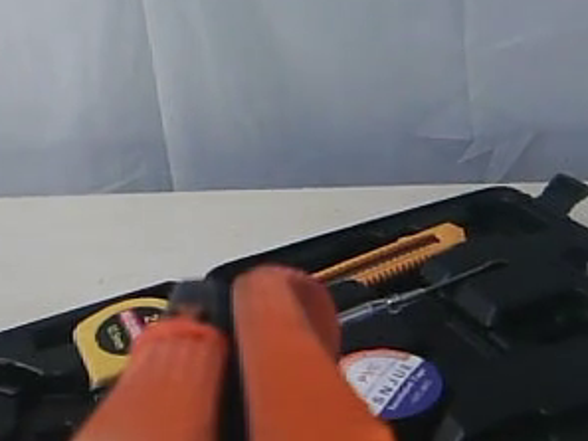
Prompt: What is the distance between the camera and the point at column 42, row 327 (mm)?
Response: Looks like 538 millimeters.

Prompt: How far from the point at column 70, row 167 is the point at column 238, row 169 (mm)?
Response: Just about 152 millimeters.

Prompt: If I'm looking through this camera, how far away is the point at column 371, row 232 (mm)?
Response: It's about 611 millimeters away.

Prompt: How far away does the point at column 4, row 28 sit from the point where this was shot (mm)?
Response: Somewhere near 800 millimeters.

Prompt: What distance is the point at column 70, row 167 from the camera at (mm)?
Response: Maybe 853 millimeters.

Prompt: What distance is there between the point at column 4, row 28 and the point at column 42, row 327 (mm)?
Response: Looks like 358 millimeters.

Prompt: Estimate the camera's range to the point at column 121, row 145. I need it in mm.
Response: Around 835 millimeters.

